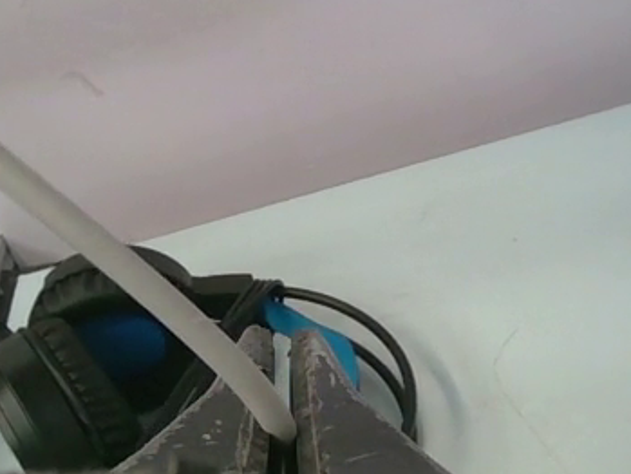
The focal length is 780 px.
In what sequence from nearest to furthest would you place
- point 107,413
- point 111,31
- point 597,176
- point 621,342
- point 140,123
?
point 107,413 < point 621,342 < point 597,176 < point 111,31 < point 140,123

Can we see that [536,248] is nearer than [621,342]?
No

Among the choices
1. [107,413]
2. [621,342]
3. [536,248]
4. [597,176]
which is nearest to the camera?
[107,413]

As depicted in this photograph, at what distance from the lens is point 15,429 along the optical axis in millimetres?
351

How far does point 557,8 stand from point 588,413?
419 mm

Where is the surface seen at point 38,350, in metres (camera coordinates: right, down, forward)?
(-0.131, 0.054, 0.363)

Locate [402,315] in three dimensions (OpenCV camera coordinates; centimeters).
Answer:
(5.3, 4.9, 48.6)

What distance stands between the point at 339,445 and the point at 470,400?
342 mm

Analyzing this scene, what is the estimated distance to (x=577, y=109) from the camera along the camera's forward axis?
2.427ft

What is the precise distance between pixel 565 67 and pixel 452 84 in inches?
4.17

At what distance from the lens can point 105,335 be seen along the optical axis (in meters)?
0.415

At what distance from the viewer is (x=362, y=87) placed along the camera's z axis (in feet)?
2.262

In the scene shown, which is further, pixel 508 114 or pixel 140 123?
pixel 508 114

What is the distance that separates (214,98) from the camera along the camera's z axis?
2.196 ft

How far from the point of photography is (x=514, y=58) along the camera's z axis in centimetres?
70.3

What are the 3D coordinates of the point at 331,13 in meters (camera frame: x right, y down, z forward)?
(0.013, -0.186, 0.653)

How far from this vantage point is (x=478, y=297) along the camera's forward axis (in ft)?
1.596

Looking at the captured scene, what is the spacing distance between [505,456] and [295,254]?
0.239 m

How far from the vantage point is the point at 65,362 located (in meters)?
0.357

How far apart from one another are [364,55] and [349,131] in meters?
0.070

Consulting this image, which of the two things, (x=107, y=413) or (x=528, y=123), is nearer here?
(x=107, y=413)

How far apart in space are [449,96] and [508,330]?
0.311m

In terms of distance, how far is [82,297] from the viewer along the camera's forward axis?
0.402 meters
